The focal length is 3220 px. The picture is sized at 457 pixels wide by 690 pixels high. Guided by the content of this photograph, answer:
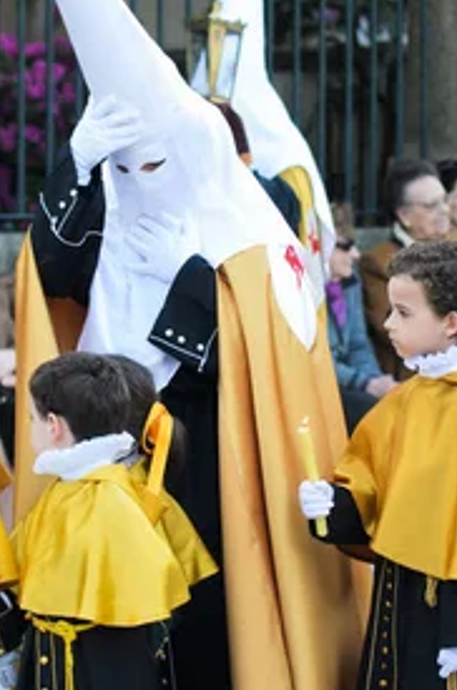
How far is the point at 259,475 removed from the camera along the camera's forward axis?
6399mm

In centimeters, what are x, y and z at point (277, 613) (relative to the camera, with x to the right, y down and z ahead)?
(10, 53, 635)

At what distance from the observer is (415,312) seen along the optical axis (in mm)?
6288

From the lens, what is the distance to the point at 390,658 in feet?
20.5

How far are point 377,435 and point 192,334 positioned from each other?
1.41 feet

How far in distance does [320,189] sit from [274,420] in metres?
1.20

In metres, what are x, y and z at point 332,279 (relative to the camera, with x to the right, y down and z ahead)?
(0.38, -0.24, 11.75)

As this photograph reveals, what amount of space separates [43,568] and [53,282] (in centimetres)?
75

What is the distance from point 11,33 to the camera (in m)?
16.9

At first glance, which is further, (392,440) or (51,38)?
(51,38)

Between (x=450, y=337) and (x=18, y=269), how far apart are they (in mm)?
944

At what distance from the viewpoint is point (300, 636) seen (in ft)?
20.7

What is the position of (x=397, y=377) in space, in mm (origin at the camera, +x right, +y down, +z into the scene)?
(628, 121, 11944)

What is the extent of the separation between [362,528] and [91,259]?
807 millimetres

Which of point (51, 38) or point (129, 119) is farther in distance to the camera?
point (51, 38)

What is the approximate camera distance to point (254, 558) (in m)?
6.34

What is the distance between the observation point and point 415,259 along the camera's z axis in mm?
6302

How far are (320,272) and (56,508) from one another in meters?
1.35

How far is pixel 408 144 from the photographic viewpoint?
1358 cm

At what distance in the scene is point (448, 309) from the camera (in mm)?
6277

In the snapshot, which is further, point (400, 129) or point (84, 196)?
point (400, 129)
